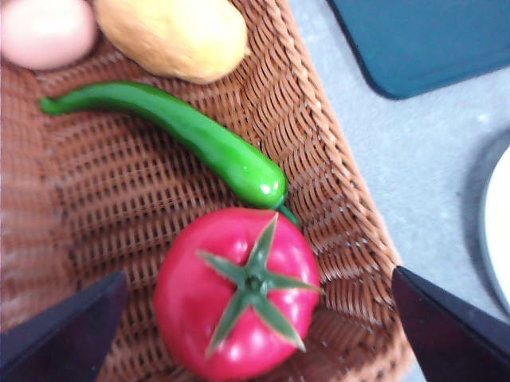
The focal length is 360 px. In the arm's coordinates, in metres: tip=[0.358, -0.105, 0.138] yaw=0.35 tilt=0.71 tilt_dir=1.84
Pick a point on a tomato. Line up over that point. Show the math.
Tomato: at (237, 295)
Where the gripper would land: (258, 287)
Offset right in the image ≈ -0.009 m
Offset up in the image ≈ -0.003 m
Image right, in the arm's axes = (cos(yaw), sin(yaw)) = (cos(0.35), sin(0.35)) = (0.939, 0.343)
Image up, in the arm's axes = (-sin(yaw), cos(yaw)) = (-0.343, 0.939)
Move = offset right × image right + offset up × image up = -0.009 × (0.939, 0.343) + (-0.003) × (-0.343, 0.939) = (-0.007, -0.006) m
New position = tip + move = (0.358, -0.105) + (-0.007, -0.006) = (0.351, -0.111) m
Distance to move = √((-0.007)² + (-0.006)²) = 0.009 m
Lined up to begin with (within 0.02 m)? 0.009 < 0.02, so yes
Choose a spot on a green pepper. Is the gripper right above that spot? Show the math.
Green pepper: at (200, 135)
Where the gripper would land: (258, 287)
Offset right in the image ≈ -0.032 m
Offset up in the image ≈ 0.089 m
Image right, in the arm's axes = (cos(yaw), sin(yaw)) = (cos(0.35), sin(0.35)) = (0.939, 0.343)
Image up, in the arm's axes = (-sin(yaw), cos(yaw)) = (-0.343, 0.939)
Move = offset right × image right + offset up × image up = -0.032 × (0.939, 0.343) + 0.089 × (-0.343, 0.939) = (-0.061, 0.073) m
New position = tip + move = (0.358, -0.105) + (-0.061, 0.073) = (0.297, -0.032) m
Distance to move = √((-0.061)² + 0.073²) = 0.095 m
Lined up (within 0.02 m)? 0.095 ≥ 0.02, so no
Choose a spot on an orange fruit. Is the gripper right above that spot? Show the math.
Orange fruit: at (171, 36)
Where the gripper would land: (258, 287)
Offset right in the image ≈ -0.047 m
Offset up in the image ≈ 0.139 m
Image right, in the arm's axes = (cos(yaw), sin(yaw)) = (cos(0.35), sin(0.35)) = (0.939, 0.343)
Image up, in the arm's axes = (-sin(yaw), cos(yaw)) = (-0.343, 0.939)
Move = offset right × image right + offset up × image up = -0.047 × (0.939, 0.343) + 0.139 × (-0.343, 0.939) = (-0.092, 0.114) m
New position = tip + move = (0.358, -0.105) + (-0.092, 0.114) = (0.266, 0.009) m
Distance to move = √((-0.092)² + 0.114²) = 0.146 m
Lined up (within 0.02 m)? 0.146 ≥ 0.02, so no
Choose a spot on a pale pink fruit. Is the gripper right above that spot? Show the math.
Pale pink fruit: at (44, 33)
Where the gripper would land: (258, 287)
Offset right in the image ≈ -0.123 m
Offset up in the image ≈ 0.146 m
Image right, in the arm's axes = (cos(yaw), sin(yaw)) = (cos(0.35), sin(0.35)) = (0.939, 0.343)
Image up, in the arm's axes = (-sin(yaw), cos(yaw)) = (-0.343, 0.939)
Move = offset right × image right + offset up × image up = -0.123 × (0.939, 0.343) + 0.146 × (-0.343, 0.939) = (-0.166, 0.095) m
New position = tip + move = (0.358, -0.105) + (-0.166, 0.095) = (0.192, -0.010) m
Distance to move = √((-0.166)² + 0.095²) = 0.191 m
Lined up (within 0.02 m)? 0.191 ≥ 0.02, so no
